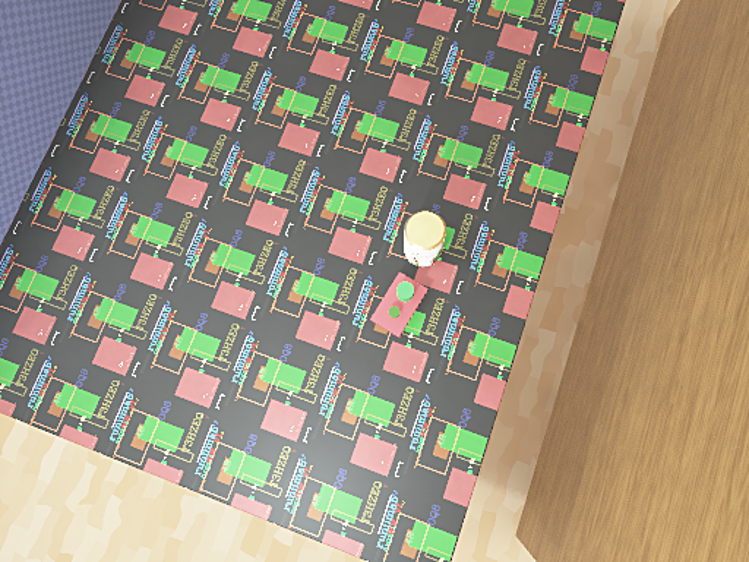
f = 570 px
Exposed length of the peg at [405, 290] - 0.03 meters
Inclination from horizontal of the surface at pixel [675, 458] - 90 deg
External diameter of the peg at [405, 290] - 0.03 meters
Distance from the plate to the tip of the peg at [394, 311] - 0.01 meters
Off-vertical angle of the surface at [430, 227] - 90 deg
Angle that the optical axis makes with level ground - 78 deg
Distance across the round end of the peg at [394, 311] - 0.02 meters
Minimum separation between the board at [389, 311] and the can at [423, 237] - 0.03 meters
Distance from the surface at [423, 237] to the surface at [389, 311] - 0.15 meters
